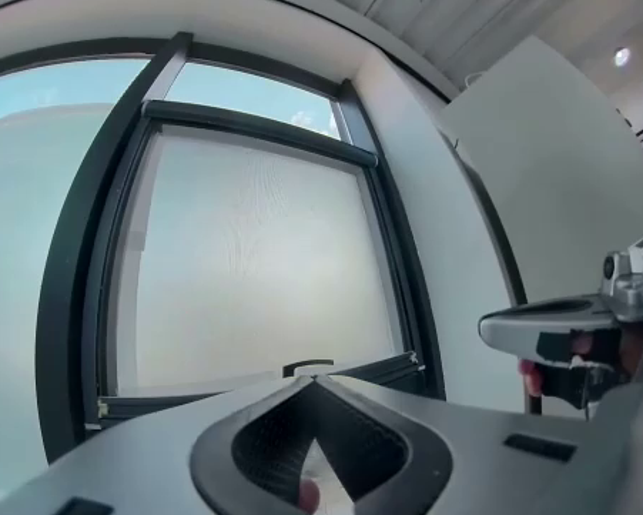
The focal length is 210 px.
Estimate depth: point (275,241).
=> roughly 61.7 centimetres
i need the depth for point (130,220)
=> roughly 42.8 centimetres
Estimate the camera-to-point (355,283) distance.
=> roughly 69.7 centimetres
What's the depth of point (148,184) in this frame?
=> roughly 48.9 centimetres
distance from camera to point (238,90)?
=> roughly 84.1 centimetres
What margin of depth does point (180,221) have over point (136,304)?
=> roughly 12.0 centimetres
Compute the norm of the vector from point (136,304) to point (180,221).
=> roughly 23.6 centimetres
